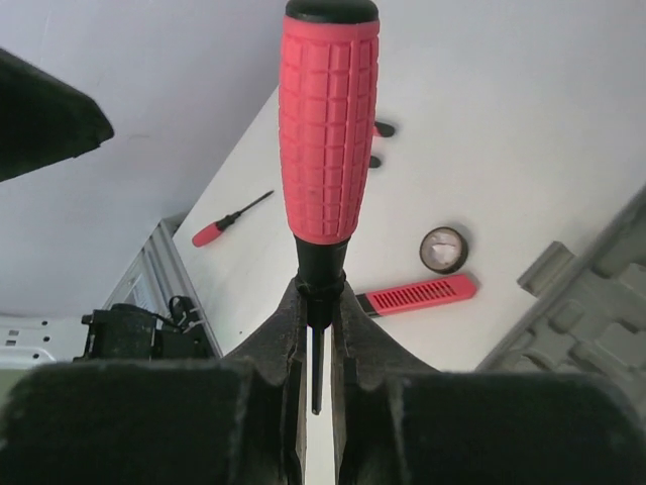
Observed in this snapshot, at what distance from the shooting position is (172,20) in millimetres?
574

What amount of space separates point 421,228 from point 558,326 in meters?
0.151

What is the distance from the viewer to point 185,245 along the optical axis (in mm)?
667

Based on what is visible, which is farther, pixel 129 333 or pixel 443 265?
pixel 129 333

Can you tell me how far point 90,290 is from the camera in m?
0.758

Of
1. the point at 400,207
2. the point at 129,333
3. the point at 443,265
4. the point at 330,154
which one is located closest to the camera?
the point at 330,154

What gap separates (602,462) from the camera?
0.030 metres

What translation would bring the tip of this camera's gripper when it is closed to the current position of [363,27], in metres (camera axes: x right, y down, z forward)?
(0.009, -0.057, -0.076)

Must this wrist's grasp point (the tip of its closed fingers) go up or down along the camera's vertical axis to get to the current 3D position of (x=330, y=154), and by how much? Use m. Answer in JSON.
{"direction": "up", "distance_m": 0.036}

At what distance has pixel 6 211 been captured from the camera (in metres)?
0.607

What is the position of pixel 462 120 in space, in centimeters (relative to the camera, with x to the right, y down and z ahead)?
(13.9, -12.4, 40.0)

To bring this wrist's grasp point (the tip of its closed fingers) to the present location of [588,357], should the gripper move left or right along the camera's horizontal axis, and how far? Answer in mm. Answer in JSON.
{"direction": "right", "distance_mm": 180}

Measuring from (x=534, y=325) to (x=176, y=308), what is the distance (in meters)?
0.487

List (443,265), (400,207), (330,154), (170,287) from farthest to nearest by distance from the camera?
(170,287) → (400,207) → (443,265) → (330,154)

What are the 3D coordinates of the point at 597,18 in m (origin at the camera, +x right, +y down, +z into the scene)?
(0.240, -0.198, 0.346)

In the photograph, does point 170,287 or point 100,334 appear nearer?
point 100,334

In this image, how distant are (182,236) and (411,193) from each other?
43.4 centimetres

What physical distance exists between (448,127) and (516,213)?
0.124m

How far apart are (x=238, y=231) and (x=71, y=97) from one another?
464 millimetres

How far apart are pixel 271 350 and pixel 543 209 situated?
1.020ft

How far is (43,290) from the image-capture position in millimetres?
711

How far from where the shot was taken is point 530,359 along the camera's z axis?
0.286 meters

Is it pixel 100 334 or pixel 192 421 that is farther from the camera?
pixel 100 334

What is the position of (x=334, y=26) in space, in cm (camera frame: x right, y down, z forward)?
(0.2, -4.0, 7.2)

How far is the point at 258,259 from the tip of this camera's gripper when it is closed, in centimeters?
39.4

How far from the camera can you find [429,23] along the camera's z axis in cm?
47.3

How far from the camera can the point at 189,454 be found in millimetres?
30
